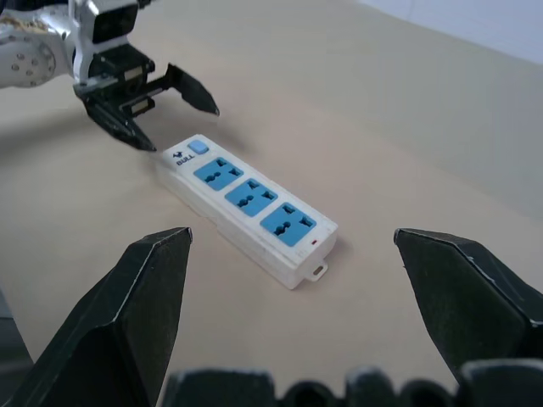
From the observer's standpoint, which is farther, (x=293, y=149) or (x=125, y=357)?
(x=293, y=149)

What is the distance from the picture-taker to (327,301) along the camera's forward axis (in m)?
0.26

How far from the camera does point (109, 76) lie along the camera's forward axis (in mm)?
309

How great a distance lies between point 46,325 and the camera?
23.8 centimetres

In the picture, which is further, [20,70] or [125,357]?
[20,70]

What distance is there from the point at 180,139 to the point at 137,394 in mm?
355

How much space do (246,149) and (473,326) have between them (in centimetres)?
33.3

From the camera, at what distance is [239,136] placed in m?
0.40

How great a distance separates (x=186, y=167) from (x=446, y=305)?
265mm

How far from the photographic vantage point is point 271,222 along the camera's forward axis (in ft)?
0.88

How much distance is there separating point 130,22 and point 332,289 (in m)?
0.30

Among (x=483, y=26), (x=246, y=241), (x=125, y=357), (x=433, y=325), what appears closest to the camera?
(x=125, y=357)

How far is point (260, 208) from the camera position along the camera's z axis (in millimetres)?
279

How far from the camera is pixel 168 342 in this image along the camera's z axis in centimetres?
8.0

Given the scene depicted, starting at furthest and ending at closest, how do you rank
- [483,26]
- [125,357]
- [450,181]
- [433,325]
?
[483,26] → [450,181] → [433,325] → [125,357]

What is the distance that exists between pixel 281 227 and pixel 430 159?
226mm

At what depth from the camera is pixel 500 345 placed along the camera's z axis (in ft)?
0.20

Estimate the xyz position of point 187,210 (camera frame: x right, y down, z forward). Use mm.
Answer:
(-76, 7, 320)

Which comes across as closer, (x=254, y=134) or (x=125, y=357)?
(x=125, y=357)

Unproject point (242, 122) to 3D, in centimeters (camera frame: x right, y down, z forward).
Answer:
(-3.1, -10.0, 41.7)

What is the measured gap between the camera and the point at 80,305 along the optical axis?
0.201 feet

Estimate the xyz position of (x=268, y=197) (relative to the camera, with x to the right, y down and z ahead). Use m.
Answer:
(0.001, -0.004, 0.291)

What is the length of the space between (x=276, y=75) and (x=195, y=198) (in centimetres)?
29.8
